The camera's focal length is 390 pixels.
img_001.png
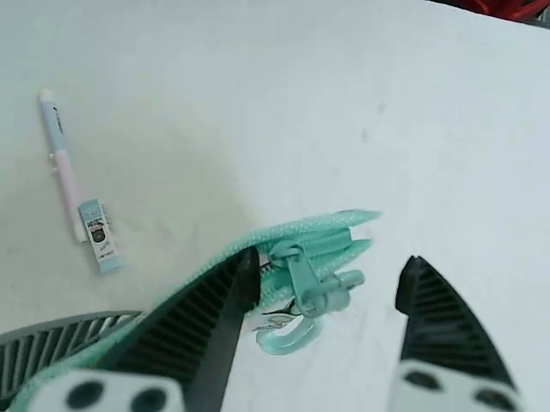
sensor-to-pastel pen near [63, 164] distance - 314 millimeters
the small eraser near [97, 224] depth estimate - 307 millimeters
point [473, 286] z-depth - 316 millimeters
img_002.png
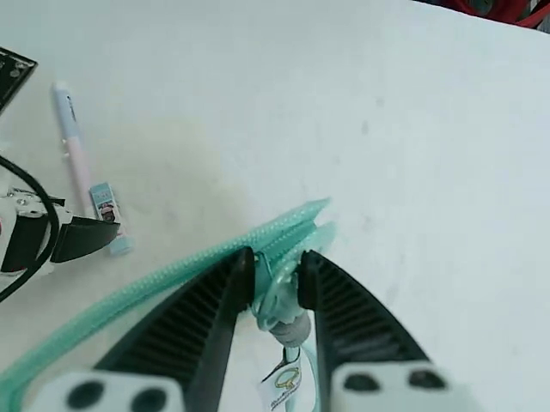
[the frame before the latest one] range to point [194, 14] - 335 millimeters
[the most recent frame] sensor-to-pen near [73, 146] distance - 331 millimeters
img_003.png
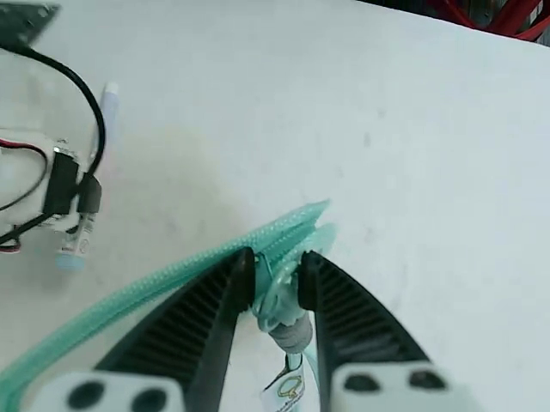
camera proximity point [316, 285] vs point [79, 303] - point [316, 285]
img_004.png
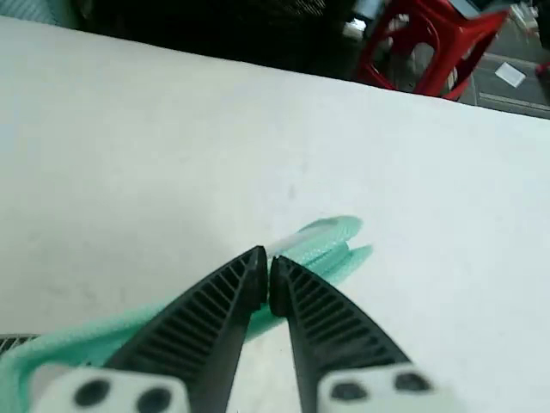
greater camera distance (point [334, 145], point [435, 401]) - point [334, 145]
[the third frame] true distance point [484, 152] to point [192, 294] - 307 millimeters
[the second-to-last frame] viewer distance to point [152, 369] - 83 millimeters
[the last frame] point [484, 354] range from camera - 297 millimeters
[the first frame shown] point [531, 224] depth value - 323 millimeters
